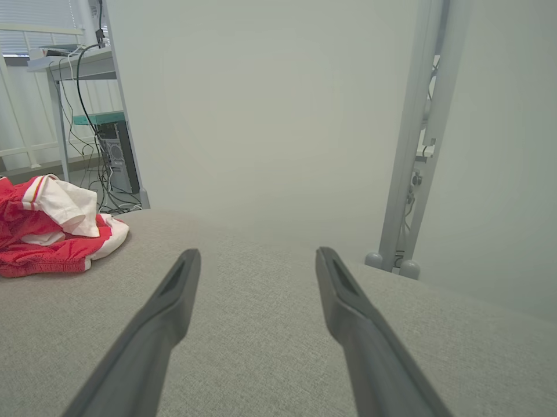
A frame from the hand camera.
I need the actual distance from pixel (x=193, y=207) to pixel (x=151, y=156), not the on-screen one. [centimetres] Format: JSON

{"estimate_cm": 26.3}

Kindly provide the distance between pixel (x=193, y=147) and pixel (x=324, y=189). [centimetres] Format: JSON

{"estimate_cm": 46.4}

Given 43 cm, is pixel (x=476, y=330) nearer the camera than that? Format: JSON

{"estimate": true}

Need depth of pixel (x=275, y=387) from the camera. [centimetres] Format: JSON

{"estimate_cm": 21.4}

